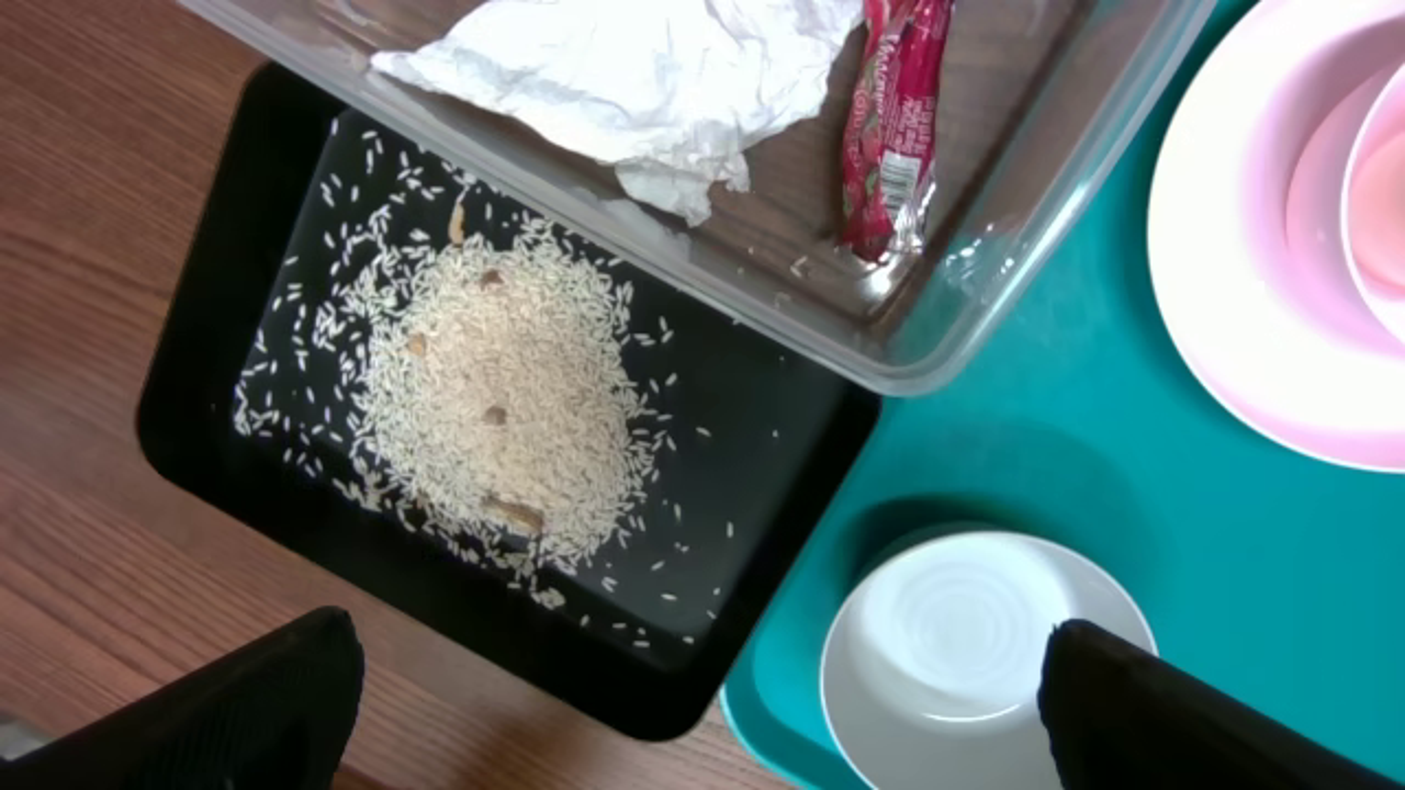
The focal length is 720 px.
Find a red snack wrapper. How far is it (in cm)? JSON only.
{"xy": [890, 132], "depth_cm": 24.1}
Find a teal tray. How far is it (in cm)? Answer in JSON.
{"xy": [1076, 446], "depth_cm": 29.1}
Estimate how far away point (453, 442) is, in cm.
32.4
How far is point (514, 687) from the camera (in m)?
0.343
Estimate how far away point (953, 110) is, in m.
0.275
